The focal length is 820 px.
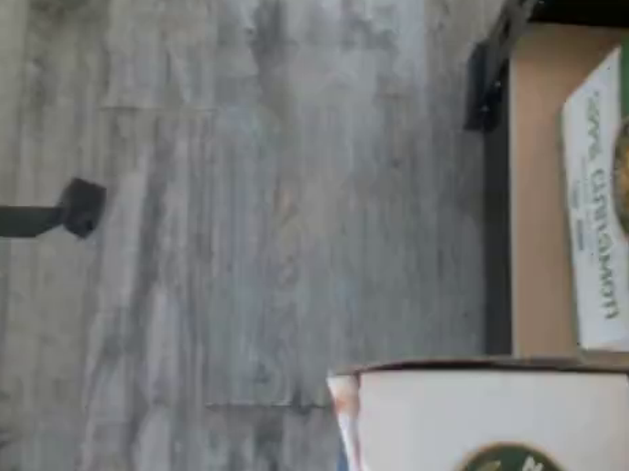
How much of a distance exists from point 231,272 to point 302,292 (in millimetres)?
44

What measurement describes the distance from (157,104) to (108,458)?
211 millimetres

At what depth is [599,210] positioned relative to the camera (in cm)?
36.4

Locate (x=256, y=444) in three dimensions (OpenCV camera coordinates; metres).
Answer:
(-0.033, 0.118, 0.465)

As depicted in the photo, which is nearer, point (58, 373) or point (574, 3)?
point (574, 3)

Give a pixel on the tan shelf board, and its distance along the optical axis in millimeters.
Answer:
(542, 201), 417 millimeters

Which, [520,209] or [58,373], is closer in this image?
[520,209]

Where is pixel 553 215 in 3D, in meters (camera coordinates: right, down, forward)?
(0.121, -0.010, 0.415)

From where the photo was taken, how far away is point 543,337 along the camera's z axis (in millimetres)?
401

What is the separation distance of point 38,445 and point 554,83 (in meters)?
0.34

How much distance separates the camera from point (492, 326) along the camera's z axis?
457 millimetres

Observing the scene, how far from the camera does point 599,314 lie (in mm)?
367

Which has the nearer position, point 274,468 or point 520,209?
point 520,209

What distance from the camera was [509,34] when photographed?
0.42 metres

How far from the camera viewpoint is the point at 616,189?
34.6cm

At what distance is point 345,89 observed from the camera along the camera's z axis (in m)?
0.52

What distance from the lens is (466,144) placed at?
0.51m

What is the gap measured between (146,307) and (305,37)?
194 millimetres
